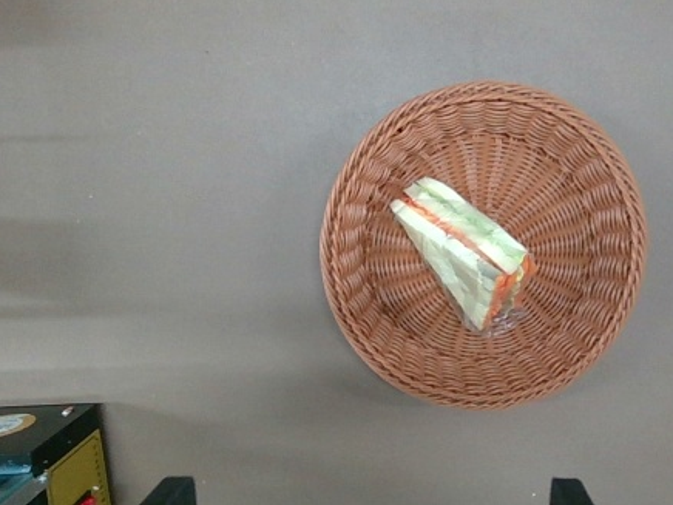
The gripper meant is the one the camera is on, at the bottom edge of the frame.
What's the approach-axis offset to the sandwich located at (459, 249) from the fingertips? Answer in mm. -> 330 mm.
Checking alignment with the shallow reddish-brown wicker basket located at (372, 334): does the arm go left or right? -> Left.
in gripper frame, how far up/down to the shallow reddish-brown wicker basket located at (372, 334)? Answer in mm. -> Down by 50 mm.
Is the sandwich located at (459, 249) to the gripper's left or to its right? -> Right.
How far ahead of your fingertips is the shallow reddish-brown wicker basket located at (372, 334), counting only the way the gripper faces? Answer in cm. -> 39.6 cm.
